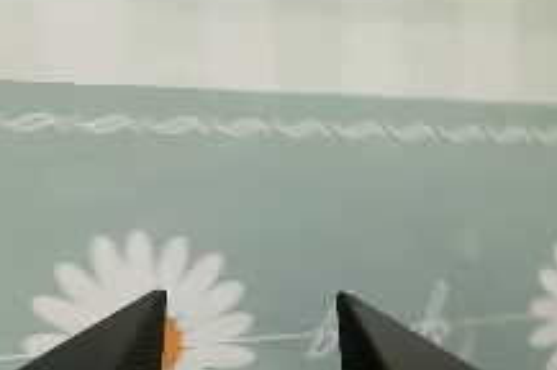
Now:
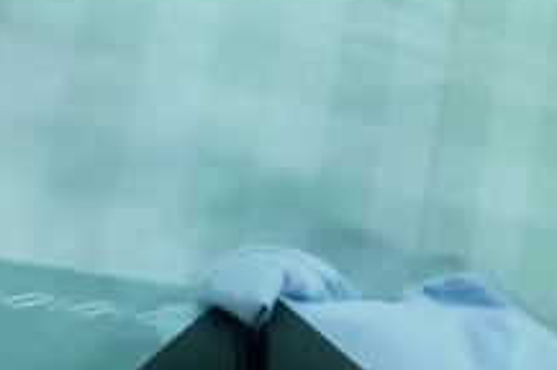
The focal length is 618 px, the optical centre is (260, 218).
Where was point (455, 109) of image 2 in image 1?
out of view
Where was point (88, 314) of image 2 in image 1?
out of view
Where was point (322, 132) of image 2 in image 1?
out of view
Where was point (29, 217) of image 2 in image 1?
out of view
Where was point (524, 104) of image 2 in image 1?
out of view
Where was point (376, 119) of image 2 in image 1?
out of view
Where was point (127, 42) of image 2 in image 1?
out of view
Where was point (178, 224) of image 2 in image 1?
out of view
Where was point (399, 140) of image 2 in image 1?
out of view
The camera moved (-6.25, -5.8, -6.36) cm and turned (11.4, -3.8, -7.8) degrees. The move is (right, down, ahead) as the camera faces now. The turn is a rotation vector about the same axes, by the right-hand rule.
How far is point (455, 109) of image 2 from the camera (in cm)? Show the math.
In image 1: out of view, so can't triangulate
Depth ≈ 41.5 cm
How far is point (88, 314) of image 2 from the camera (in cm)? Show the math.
In image 1: out of view, so can't triangulate
Depth ≈ 34.2 cm
